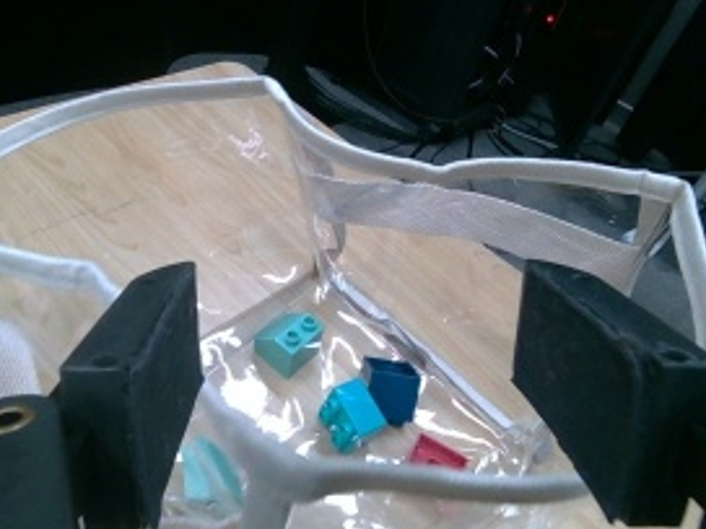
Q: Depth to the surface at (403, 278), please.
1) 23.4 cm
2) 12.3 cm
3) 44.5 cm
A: 3)
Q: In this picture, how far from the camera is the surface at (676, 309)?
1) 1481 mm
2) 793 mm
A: 1)
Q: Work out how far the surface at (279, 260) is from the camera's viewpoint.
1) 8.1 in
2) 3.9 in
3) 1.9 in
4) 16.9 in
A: 4)
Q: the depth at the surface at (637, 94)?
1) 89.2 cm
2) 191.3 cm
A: 2)
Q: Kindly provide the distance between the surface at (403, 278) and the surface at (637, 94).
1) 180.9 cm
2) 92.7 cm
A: 1)
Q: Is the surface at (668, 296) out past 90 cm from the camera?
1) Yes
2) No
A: 1)
